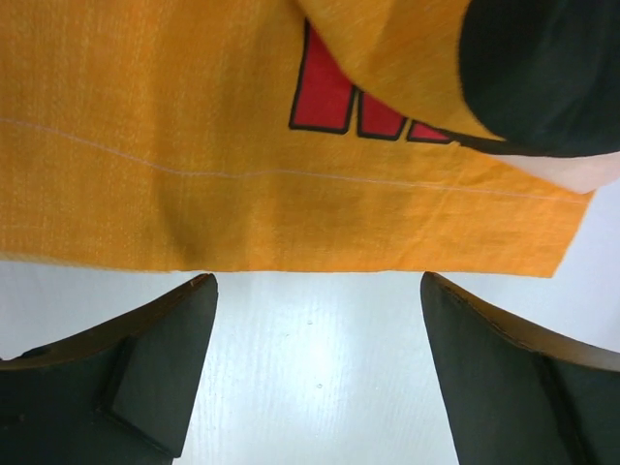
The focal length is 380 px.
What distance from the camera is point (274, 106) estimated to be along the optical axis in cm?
13.6

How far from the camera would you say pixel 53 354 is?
0.072 m

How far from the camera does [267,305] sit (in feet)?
0.592

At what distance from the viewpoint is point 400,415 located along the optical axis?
0.259m

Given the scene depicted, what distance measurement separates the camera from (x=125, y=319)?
96mm

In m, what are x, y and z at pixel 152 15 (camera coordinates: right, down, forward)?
(-0.049, -0.066, 0.114)

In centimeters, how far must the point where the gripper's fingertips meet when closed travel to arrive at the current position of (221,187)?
5.2

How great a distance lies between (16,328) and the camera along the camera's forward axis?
152mm

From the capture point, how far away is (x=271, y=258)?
0.168 meters

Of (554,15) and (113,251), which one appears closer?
(554,15)

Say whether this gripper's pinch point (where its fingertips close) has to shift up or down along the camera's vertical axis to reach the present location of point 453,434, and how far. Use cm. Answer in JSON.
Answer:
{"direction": "down", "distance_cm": 4.2}

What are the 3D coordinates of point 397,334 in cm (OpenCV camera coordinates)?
(4.7, 5.8, 21.5)

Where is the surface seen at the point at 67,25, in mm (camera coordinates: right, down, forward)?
(-72, -61, 109)

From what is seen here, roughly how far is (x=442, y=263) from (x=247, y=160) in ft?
0.377

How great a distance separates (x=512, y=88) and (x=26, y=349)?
206 mm

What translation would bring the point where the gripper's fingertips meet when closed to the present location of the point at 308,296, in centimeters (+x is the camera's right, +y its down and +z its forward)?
(-0.4, 1.2, 3.5)

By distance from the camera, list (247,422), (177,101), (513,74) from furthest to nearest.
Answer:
(247,422)
(177,101)
(513,74)

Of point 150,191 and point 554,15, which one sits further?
point 150,191

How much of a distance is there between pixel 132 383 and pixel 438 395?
232 mm

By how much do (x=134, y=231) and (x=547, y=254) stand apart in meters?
0.216

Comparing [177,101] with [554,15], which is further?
[177,101]

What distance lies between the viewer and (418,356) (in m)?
0.230

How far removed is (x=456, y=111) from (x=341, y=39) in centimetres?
4.3

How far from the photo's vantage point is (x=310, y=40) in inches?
5.06

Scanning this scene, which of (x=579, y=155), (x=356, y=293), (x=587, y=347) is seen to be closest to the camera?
(x=587, y=347)

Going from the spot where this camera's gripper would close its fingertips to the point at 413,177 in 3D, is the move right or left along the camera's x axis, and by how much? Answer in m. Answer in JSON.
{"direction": "right", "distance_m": 0.042}

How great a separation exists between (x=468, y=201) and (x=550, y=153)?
43mm
